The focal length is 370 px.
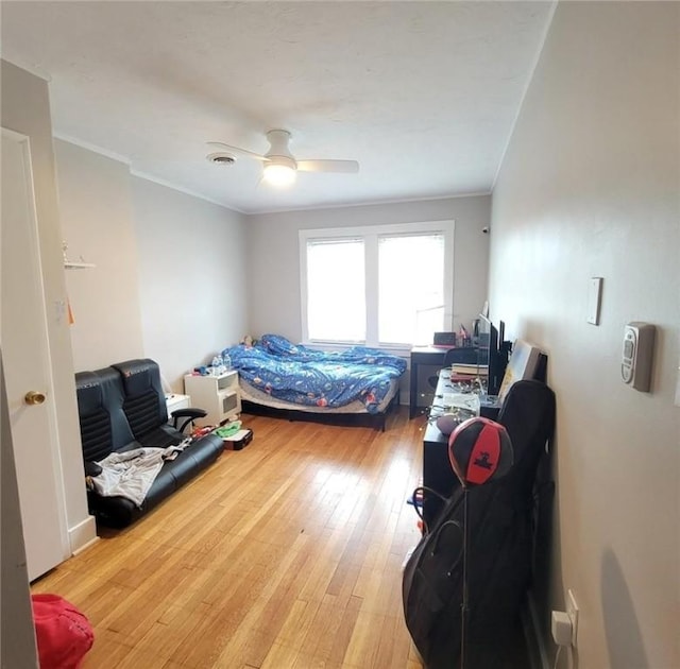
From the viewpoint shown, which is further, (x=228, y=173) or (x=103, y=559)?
(x=228, y=173)

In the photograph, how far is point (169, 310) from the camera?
369cm

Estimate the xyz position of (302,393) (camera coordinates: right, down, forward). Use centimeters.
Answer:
(-40, 62, 388)

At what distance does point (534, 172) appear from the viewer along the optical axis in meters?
1.65

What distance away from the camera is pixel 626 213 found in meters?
0.75

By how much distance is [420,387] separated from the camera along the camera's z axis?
14.7 feet

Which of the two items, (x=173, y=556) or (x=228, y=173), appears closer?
(x=173, y=556)

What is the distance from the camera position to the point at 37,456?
1840 millimetres

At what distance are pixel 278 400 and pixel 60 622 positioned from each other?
8.90 ft

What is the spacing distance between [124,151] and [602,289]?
325 centimetres

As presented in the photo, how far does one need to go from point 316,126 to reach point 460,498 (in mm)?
2262

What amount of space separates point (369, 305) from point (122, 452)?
10.2 ft

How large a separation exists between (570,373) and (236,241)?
177 inches

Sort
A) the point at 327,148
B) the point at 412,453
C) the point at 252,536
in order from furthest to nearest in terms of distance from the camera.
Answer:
the point at 412,453, the point at 327,148, the point at 252,536

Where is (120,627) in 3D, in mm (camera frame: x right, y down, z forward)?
(-943, 1258, 1576)

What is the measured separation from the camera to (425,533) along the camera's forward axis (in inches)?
66.2

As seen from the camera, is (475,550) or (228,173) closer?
(475,550)

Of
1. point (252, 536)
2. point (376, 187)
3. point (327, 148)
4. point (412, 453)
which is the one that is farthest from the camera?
point (376, 187)

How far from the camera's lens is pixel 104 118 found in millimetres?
2252

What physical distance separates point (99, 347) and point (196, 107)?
187 centimetres

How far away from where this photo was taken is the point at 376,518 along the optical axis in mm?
2330

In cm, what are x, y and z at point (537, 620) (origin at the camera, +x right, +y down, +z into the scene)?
(78, 113, 145)

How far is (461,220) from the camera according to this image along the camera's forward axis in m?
4.31
